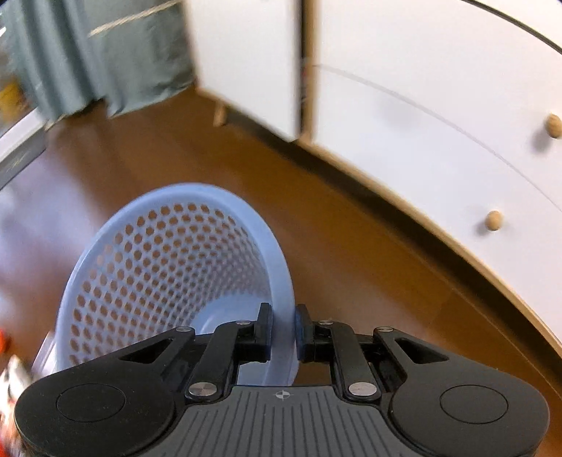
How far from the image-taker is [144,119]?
897 mm

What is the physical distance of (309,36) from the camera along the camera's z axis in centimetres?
38.9

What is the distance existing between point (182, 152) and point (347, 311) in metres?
0.608

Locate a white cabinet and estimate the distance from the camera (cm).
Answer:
(428,102), 28.5 cm

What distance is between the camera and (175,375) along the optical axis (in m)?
0.064

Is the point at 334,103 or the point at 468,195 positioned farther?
the point at 334,103

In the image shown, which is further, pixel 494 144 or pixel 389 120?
pixel 389 120

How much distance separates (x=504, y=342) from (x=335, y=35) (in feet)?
1.992

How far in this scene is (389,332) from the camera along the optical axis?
86mm

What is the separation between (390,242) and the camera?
19.06 inches

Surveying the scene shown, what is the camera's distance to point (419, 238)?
0.484 meters

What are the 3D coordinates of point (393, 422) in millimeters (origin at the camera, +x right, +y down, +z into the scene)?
(24, 40, 42)

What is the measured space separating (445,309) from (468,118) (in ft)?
1.033

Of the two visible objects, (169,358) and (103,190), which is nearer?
(169,358)

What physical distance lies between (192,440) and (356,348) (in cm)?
5.6

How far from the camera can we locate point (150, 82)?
3.065 feet

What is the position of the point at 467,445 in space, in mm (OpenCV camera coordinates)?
(36, 40, 28)

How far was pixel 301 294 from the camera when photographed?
0.429 metres
